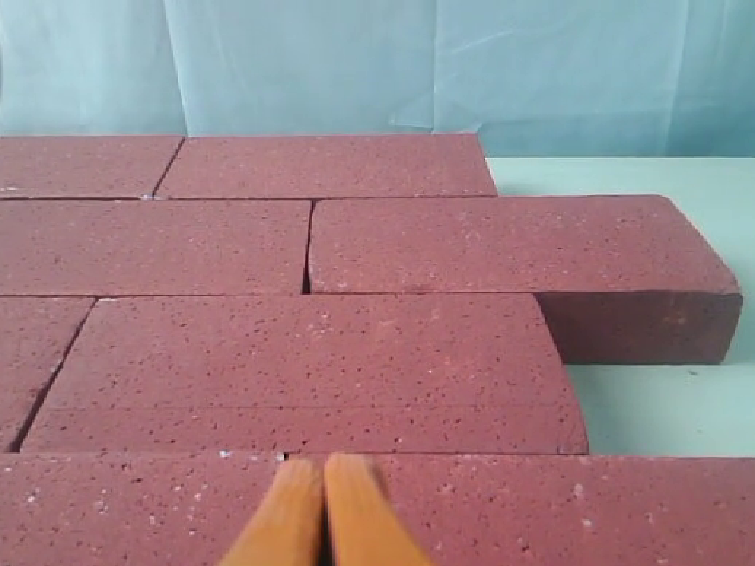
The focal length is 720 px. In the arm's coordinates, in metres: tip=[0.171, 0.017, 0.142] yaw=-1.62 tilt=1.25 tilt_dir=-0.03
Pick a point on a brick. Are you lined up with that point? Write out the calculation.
Brick: at (435, 372)
Where the gripper would land, going straight down: below the image
Offset right in the image ≈ 0.046 m
Offset up in the image ≈ 0.171 m
Image right, in the arm's axes = (cos(yaw), sin(yaw)) = (cos(-1.62), sin(-1.62)) = (-0.049, -0.999)
Image up, in the arm's axes = (-sin(yaw), cos(yaw)) = (0.999, -0.049)
Move = offset right · image right + offset up · image up = 0.046 · (-0.049, -0.999) + 0.171 · (0.999, -0.049) = (0.169, -0.054) m
Goal = tip + move = (0.171, 0.017) + (0.169, -0.054) = (0.340, -0.037) m
Length of the move = √(0.169² + (-0.054)²) = 0.177 m
Lined up (within 0.02 m)? 0.177 ≥ 0.02, so no
